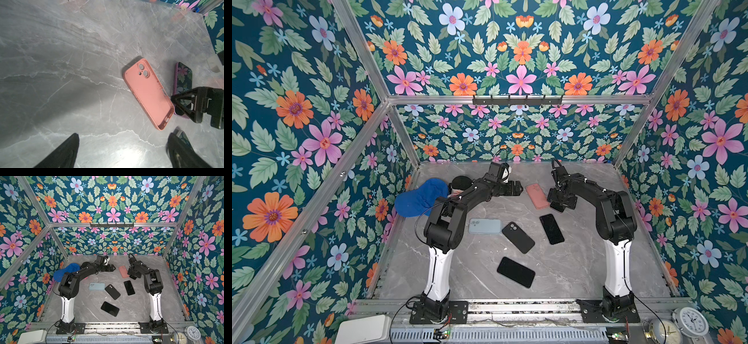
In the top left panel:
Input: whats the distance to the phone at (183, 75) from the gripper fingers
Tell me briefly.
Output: Distance from the fingertips to the phone at (183, 75): 10.6 inches.
